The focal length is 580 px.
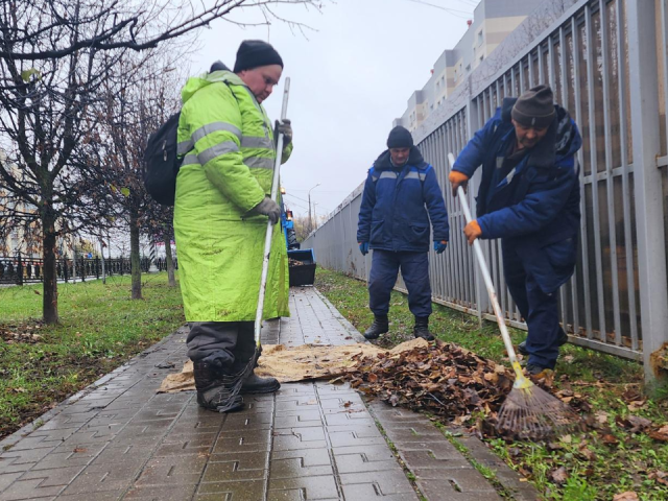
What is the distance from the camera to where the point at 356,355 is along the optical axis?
4824 millimetres

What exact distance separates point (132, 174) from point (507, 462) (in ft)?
28.6

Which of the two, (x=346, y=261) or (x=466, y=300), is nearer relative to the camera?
(x=466, y=300)

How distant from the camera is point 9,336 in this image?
23.7 ft

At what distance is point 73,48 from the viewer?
4504 millimetres

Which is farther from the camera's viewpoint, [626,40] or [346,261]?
[346,261]

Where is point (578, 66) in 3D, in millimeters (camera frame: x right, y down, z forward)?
(1760, -1325, 4207)

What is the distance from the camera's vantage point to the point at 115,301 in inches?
527

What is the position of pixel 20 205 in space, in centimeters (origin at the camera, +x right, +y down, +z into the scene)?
(-451, -65, 841)

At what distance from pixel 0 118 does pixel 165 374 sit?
16.0 feet

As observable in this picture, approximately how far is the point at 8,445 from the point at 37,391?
1.56 metres

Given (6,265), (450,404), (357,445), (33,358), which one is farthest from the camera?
(6,265)

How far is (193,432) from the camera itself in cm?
315

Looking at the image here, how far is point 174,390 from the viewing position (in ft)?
13.5

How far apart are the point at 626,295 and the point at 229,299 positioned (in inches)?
101

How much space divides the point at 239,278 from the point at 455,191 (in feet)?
5.95

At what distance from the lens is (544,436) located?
2.84 m

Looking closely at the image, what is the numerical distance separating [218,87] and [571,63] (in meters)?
2.60

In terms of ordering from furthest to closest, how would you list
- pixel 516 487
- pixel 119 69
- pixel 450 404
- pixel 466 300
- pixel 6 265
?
pixel 6 265
pixel 119 69
pixel 466 300
pixel 450 404
pixel 516 487

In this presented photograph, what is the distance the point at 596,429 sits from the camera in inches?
114

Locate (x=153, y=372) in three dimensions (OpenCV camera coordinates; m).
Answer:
(-1.52, 1.03, 4.94)

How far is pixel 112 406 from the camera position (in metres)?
3.80

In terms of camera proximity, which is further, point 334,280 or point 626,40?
point 334,280
